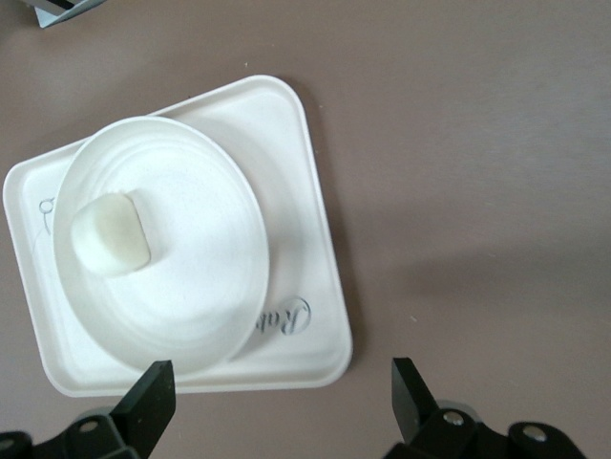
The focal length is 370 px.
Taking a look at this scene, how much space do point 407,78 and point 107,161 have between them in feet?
0.773

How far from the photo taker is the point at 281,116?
256 mm

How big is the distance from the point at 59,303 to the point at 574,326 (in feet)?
1.371

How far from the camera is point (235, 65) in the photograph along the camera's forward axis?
26.8cm

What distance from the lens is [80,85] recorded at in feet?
1.031

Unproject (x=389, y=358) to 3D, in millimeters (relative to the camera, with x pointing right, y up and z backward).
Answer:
(56, -88, -255)

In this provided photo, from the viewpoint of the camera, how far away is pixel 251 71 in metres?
0.264

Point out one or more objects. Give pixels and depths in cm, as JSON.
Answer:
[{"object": "tray", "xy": [315, 249], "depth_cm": 26.0}]

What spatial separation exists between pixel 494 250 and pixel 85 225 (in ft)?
0.917

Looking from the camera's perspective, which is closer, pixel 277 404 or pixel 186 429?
pixel 277 404

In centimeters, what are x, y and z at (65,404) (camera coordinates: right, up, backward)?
(-24.1, -17.3, -36.4)

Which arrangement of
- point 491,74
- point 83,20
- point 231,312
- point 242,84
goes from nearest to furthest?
point 491,74 < point 242,84 < point 231,312 < point 83,20

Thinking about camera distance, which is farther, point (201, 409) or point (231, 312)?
point (201, 409)

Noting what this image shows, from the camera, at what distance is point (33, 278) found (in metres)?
0.352

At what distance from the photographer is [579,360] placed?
0.716ft

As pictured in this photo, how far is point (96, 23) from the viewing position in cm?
30.2

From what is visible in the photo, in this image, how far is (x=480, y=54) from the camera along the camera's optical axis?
217mm

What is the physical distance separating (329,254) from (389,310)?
0.055 meters
